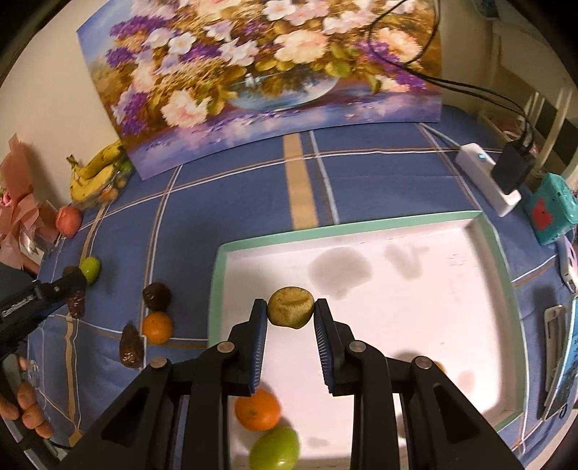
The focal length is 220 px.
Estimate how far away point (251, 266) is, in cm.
22.5
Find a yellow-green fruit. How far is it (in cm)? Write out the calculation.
Location: (289, 307)
Endpoints: (268, 303), (313, 310)
Size in pixels = √((313 − 268)² + (310 − 303)²) = 46 px
True size ≈ 2.3 cm
Distance from the camera = focal length × true size / size in pixels = 220 × 2.3 / 46 = 11.0 cm
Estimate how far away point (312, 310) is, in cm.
11.2
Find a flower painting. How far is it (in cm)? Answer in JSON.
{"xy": [191, 78], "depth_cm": 23.7}
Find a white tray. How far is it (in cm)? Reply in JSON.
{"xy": [430, 284], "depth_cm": 18.1}
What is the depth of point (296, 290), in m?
0.117
